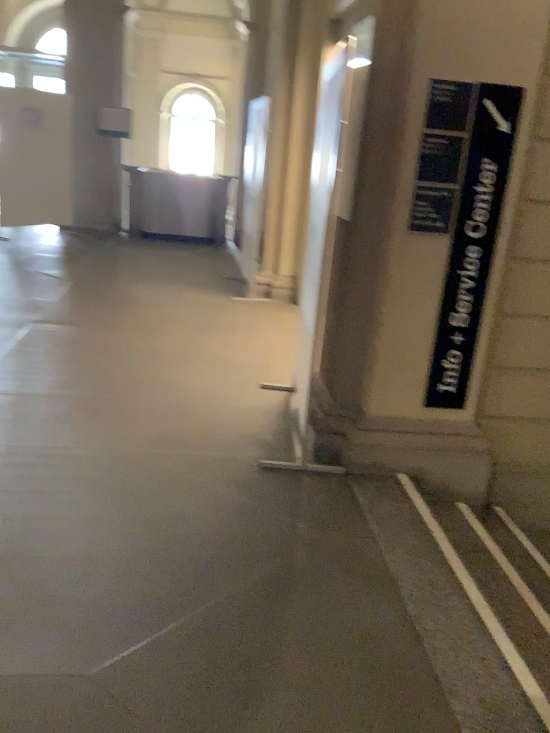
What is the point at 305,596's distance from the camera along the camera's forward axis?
250 cm

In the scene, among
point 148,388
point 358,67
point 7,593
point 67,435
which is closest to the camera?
point 7,593

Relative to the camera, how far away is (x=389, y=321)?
3.45 m

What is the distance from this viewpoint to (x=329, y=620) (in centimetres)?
238

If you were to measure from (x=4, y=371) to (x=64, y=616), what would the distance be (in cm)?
259

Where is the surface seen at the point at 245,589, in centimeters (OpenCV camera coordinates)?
(-10, 79, 251)

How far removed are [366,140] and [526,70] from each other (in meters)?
0.75

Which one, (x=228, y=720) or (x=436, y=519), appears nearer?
(x=228, y=720)

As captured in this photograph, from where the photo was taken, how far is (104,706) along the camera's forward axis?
6.35 feet

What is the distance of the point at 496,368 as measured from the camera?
372 centimetres

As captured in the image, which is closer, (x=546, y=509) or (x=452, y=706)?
(x=452, y=706)

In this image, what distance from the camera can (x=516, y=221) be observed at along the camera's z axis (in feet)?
11.5

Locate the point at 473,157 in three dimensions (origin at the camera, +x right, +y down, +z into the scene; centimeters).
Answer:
(89, -93, 322)

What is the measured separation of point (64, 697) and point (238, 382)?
9.53 feet

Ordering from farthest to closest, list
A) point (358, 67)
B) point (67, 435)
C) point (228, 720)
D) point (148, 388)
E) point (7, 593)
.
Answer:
point (148, 388) > point (67, 435) > point (358, 67) > point (7, 593) > point (228, 720)

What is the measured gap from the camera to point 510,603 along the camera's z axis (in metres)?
2.83

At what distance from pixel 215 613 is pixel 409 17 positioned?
253cm

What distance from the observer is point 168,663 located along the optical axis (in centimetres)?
212

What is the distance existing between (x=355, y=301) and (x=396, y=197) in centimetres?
56

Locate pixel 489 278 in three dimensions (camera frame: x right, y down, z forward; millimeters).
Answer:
(1035, -425, 3456)

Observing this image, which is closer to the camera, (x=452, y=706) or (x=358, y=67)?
(x=452, y=706)

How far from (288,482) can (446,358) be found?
3.20 ft

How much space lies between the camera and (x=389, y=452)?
3.54 m
